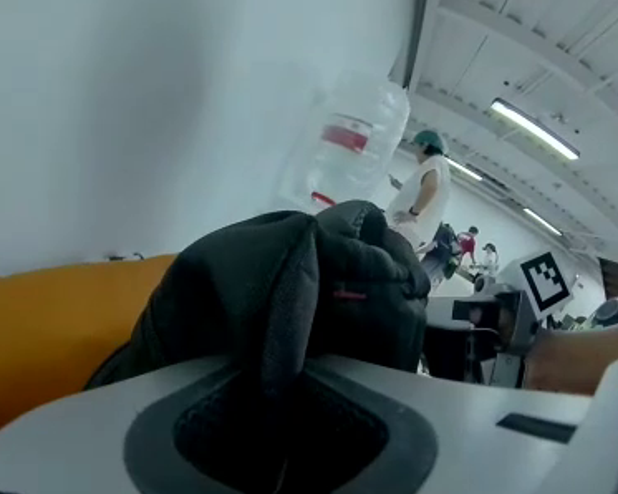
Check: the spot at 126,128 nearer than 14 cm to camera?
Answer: No
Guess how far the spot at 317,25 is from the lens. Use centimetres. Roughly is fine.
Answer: Approx. 61 cm
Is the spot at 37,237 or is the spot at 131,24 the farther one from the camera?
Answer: The spot at 37,237
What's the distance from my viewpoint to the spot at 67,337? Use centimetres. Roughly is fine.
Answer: Approx. 19 cm
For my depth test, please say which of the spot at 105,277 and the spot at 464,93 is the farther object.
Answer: The spot at 464,93
